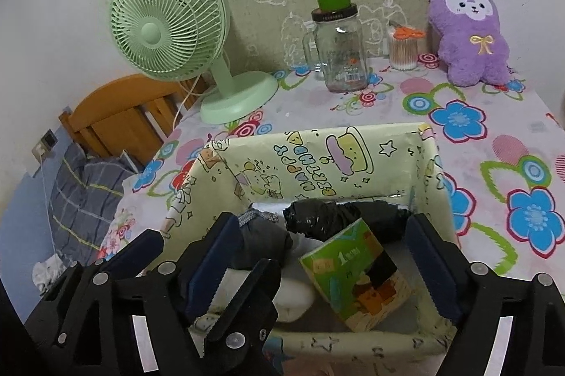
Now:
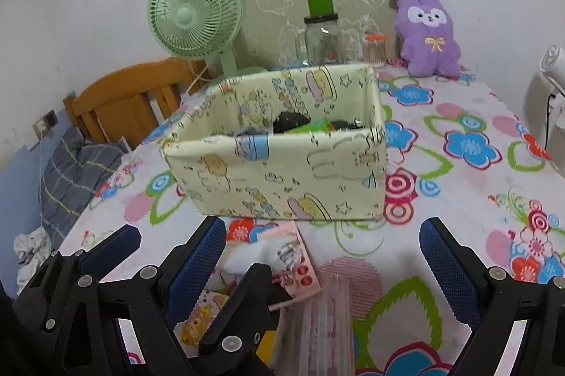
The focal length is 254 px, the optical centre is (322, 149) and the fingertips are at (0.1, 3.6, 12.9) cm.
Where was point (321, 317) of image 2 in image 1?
out of view
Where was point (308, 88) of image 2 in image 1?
[330, 158]
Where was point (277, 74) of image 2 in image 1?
[281, 138]
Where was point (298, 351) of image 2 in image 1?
out of view
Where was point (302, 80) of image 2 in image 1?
[320, 148]
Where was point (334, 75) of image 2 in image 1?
[370, 141]
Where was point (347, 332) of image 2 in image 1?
out of view
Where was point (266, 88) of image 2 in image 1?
[267, 158]
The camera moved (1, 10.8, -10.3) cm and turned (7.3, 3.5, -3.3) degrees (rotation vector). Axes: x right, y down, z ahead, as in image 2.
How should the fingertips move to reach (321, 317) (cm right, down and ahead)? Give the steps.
In image 1: out of view, so can't triangulate
Depth by eye ≈ 14.2 cm
Right of the camera ≈ 0.0 cm
Down from the camera ≈ 11.2 cm
Offset = (right, down, depth) − fingertips = (0.0, 11.2, 14.2) − (0.1, 3.6, 12.9) = (-0.1, 7.6, 1.3) cm
Between the fingers? no
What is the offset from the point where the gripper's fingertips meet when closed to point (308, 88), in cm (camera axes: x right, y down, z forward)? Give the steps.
In image 1: (330, 158)
Lens distortion: small
Without the rotation = (330, 158) rotated by (-7.3, -3.5, 3.3) degrees = (313, 191)
Shift in y = 191 − 88 = 103 px
Pixels from centre = 191 − 149 = 42 px
Depth = (focal length × move down − pixels from centre × move ahead) / shift = (254 × 10.8 − 42 × (-10.3)) / 103 = (2743.2 − (-432.6)) / 103 = 3175.8 / 103 = 30.8 cm
Right of the camera ≈ -1.7 cm
Down from the camera ≈ -7.6 cm
Offset = (right, down, depth) − fingertips = (-1.7, -7.6, 30.8) − (0.1, 3.6, 12.9) = (-1.8, -11.2, 17.9) cm
Between the fingers? no
